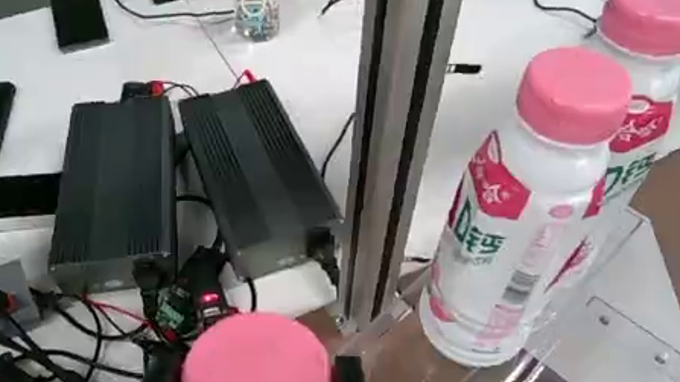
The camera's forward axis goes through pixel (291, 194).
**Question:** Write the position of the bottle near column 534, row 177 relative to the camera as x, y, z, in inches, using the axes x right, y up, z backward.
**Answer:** (3.9, 0.3, -9.4)

